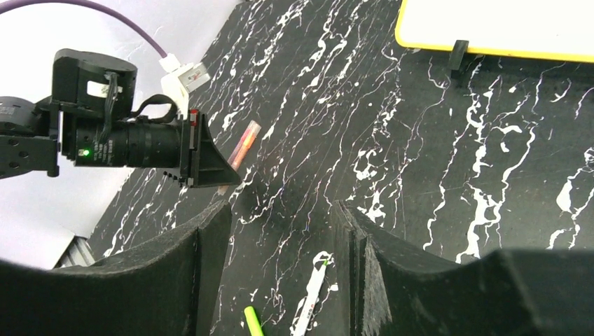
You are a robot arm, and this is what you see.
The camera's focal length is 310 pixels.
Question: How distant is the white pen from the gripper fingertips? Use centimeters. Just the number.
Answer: 20.7

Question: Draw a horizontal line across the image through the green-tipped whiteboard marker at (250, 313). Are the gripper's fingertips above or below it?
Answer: above

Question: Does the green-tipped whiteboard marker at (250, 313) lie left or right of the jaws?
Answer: left

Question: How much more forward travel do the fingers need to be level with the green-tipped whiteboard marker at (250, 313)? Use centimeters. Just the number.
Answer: 1.4

